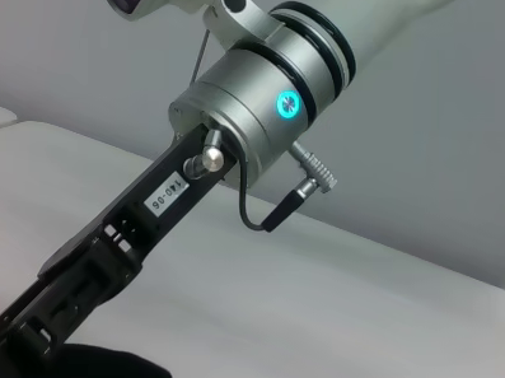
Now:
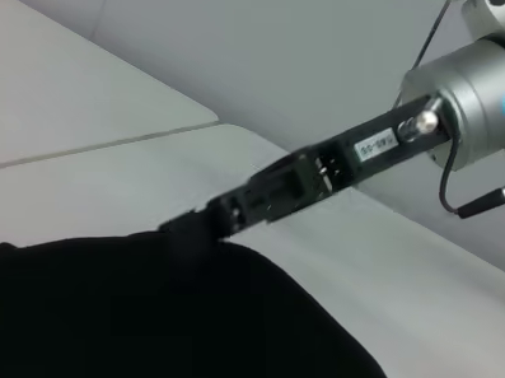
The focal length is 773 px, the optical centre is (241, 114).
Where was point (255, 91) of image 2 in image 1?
[53, 83]
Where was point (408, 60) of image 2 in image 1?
[198, 31]
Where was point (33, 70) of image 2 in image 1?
out of view
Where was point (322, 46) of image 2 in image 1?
[113, 29]
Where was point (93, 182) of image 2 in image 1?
out of view
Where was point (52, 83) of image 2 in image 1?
out of view
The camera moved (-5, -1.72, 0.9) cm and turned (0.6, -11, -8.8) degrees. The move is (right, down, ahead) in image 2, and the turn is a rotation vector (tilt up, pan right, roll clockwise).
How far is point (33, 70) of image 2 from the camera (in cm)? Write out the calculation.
In image 1: out of view, so can't triangulate
Estimated depth ≈ 74.8 cm
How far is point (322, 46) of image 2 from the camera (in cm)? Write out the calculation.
In image 1: (113, 29)
Lens distortion: small
With the camera's turn undone = (113, 29) rotated by (-0.6, 11, 8.8) degrees = (276, 31)
Shift in x = 276 - 322 = -46 px
Pixels from centre = 276 - 241 = 35 px
Depth = (focal length * move right - pixels from centre * move ahead) / shift = (773 * (-5) - 35 * 0.9) / (-46) = (-3865 - 31.5) / (-46) = -3896.5 / (-46) = 84.7 cm
